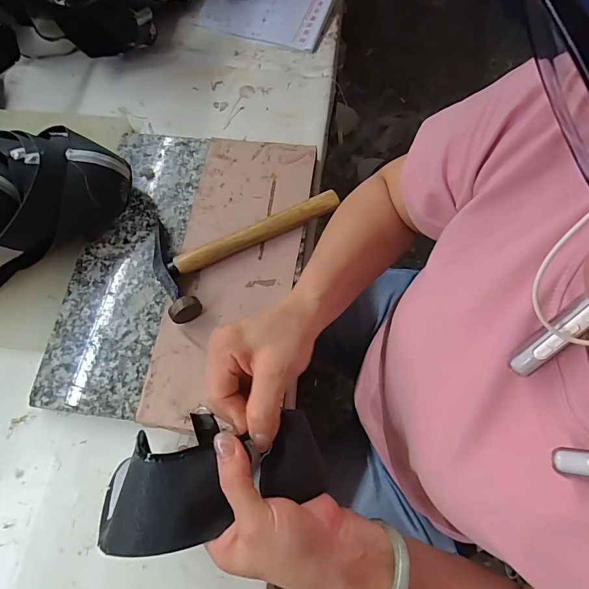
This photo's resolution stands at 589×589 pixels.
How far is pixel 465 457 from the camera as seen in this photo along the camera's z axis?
0.779 ft

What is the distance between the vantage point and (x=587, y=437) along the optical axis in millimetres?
187

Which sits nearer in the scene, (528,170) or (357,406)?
(528,170)

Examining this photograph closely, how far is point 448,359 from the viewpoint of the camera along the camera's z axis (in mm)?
254

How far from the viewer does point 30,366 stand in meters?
0.446

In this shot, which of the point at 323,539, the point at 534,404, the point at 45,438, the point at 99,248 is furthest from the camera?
the point at 99,248

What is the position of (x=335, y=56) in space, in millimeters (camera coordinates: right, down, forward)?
(67, -391, 617)

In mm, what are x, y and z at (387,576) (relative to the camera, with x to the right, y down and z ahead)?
(63, 192, 256)

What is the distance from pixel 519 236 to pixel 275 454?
0.228 meters

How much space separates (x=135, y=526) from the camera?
0.248m

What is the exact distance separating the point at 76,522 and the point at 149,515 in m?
0.220

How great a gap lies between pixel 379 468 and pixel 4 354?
19.26 inches

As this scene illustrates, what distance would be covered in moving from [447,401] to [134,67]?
653 mm

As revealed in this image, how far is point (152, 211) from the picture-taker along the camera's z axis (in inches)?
19.27

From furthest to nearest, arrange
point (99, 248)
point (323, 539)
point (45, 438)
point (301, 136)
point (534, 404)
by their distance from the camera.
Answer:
point (301, 136)
point (99, 248)
point (45, 438)
point (323, 539)
point (534, 404)

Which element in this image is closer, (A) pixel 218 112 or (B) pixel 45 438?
(B) pixel 45 438

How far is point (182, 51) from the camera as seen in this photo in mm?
610

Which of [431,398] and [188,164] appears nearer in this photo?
[431,398]

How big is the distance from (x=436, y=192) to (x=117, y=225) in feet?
1.265

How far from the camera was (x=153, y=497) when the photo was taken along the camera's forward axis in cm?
24.7

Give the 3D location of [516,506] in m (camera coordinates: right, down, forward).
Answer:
(0.125, 0.120, 0.212)

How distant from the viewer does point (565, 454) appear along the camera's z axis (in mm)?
178

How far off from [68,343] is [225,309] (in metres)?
0.183
